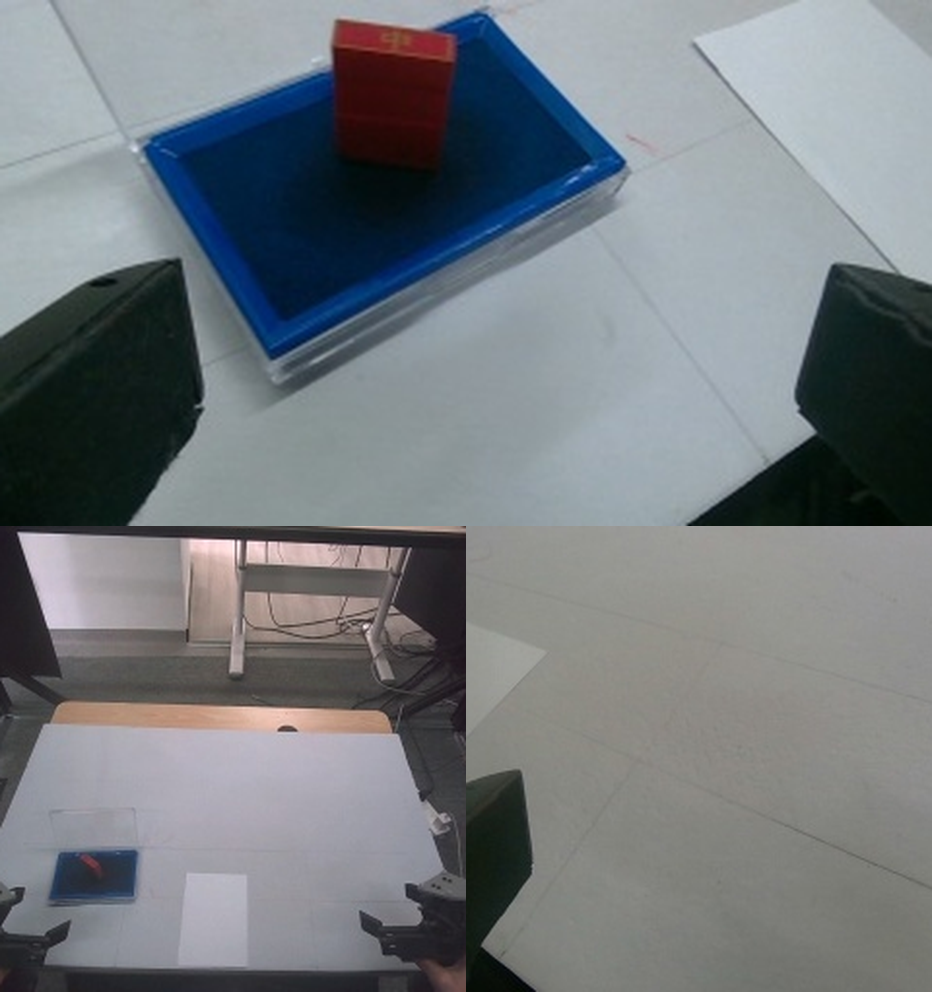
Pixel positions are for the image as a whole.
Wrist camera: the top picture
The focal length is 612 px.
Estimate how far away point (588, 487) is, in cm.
17.4
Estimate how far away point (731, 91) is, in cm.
25.1
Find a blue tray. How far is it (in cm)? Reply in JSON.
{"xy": [287, 299], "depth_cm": 17.1}
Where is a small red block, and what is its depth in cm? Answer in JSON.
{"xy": [391, 93], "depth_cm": 16.8}
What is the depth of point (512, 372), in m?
0.186
